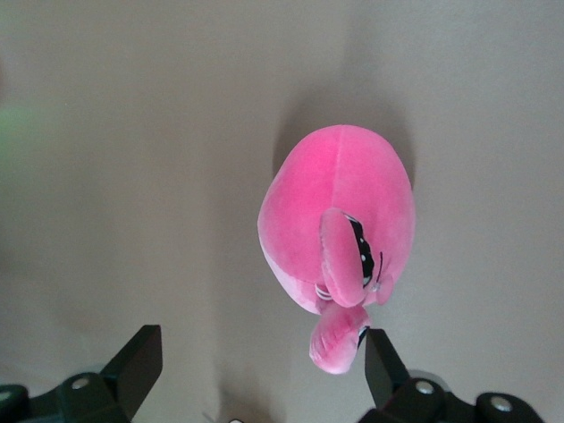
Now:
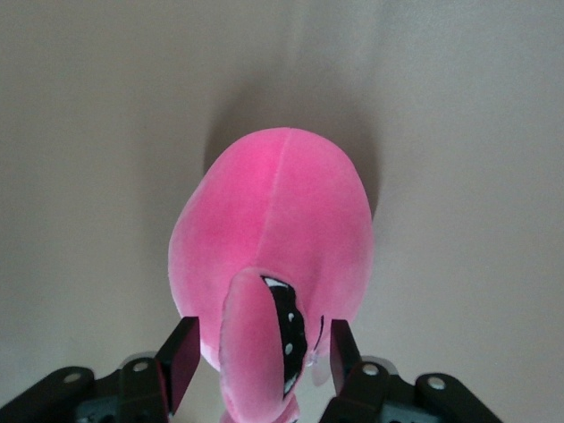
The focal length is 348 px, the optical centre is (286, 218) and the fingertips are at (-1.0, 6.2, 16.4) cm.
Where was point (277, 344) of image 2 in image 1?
[359, 248]
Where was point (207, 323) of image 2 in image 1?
[298, 261]
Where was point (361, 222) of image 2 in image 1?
[403, 185]
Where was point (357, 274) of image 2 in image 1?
[404, 222]
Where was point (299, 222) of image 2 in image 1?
[359, 185]
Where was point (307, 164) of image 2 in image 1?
[359, 146]
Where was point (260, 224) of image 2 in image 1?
[331, 188]
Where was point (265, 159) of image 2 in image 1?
[328, 146]
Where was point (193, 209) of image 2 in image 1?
[278, 187]
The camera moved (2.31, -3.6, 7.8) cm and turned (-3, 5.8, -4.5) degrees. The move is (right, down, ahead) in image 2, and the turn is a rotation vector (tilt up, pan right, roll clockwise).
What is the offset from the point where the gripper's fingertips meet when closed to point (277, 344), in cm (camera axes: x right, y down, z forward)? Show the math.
Match in image 1: (359, 248)
Lens distortion: small
Corrected for the turn = (359, 248) rotated by (3, -5.8, 4.5) degrees = (321, 234)
Shift in y = 234 - 344 = -110 px
Pixels from centre = 234 - 218 = 16 px
Depth = (focal length * move down - pixels from centre * move ahead) / shift = (348 * (-3.6) - 16 * 7.8) / (-110) = (-1252.8 - 124.8) / (-110) = -1377.6 / (-110) = 12.5 cm
Right of the camera = (x - centre x) * depth / focal length = (277 - 286) * 12.5 / 348 = -0.3 cm
Down from the camera = (y - centre y) * depth / focal length = (344 - 218) * 12.5 / 348 = 4.5 cm
Offset = (right, down, depth) - fingertips = (-0.3, 4.5, 12.5) - (-1.0, 6.2, 16.4) = (0.7, -1.7, -3.9) cm
Between the fingers? no
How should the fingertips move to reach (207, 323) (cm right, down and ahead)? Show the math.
Match in image 1: (298, 261)
Lens distortion: small
Corrected for the turn = (298, 261) rotated by (3, -5.8, 4.5) degrees = (260, 242)
Shift in y = 242 - 323 = -81 px
Pixels from centre = 242 - 218 = 24 px
Depth = (focal length * move down - pixels from centre * move ahead) / shift = (348 * (-3.6) - 24 * 7.8) / (-81) = (-1252.8 - 187.2) / (-81) = -1440 / (-81) = 17.8 cm
Right of the camera = (x - centre x) * depth / focal length = (207 - 286) * 17.8 / 348 = -4.0 cm
Down from the camera = (y - centre y) * depth / focal length = (323 - 218) * 17.8 / 348 = 5.4 cm
Offset = (right, down, depth) - fingertips = (-4.0, 5.4, 17.8) - (-1.0, 6.2, 16.4) = (-3.0, -0.8, 1.4) cm
Between the fingers? maybe
